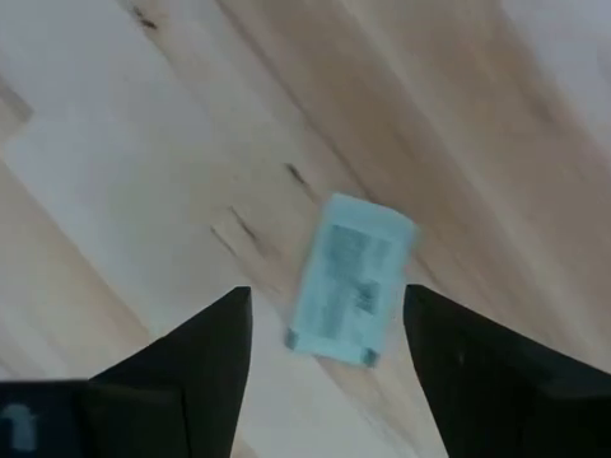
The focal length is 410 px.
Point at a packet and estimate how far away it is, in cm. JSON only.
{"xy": [350, 279], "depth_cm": 15.1}
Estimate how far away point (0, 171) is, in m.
0.148
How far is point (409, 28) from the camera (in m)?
0.142
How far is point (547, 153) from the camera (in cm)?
14.8
